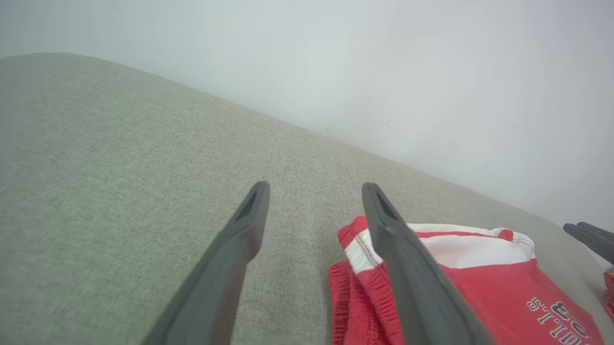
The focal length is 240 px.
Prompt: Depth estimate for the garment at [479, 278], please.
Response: around 9.7 inches

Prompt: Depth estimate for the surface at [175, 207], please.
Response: around 7.0 inches

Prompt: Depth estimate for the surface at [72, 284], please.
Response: around 4.9 inches

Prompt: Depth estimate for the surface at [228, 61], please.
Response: around 18.1 inches

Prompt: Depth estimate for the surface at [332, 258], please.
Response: around 7.7 inches

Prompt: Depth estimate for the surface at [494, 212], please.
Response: around 15.4 inches

